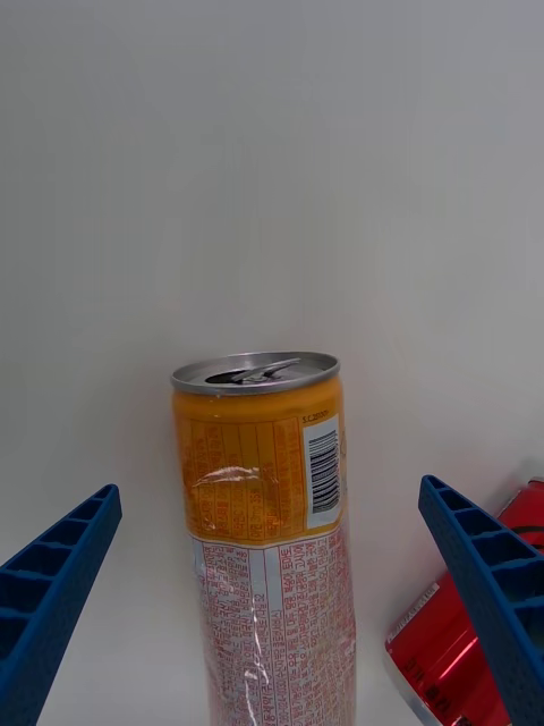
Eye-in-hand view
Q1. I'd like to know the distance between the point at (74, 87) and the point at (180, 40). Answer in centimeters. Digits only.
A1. 3.8

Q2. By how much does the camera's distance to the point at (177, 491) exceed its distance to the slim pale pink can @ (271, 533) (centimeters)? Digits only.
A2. 4.6

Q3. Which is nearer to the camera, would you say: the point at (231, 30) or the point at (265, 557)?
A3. point at (265, 557)

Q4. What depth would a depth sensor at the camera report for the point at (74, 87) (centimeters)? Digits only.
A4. 13.9

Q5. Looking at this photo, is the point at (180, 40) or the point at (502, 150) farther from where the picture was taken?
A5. point at (502, 150)

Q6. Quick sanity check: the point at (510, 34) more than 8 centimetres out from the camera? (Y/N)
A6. Y

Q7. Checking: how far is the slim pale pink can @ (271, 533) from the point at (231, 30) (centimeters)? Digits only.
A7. 16.1

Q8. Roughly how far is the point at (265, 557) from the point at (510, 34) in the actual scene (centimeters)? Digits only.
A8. 21.4

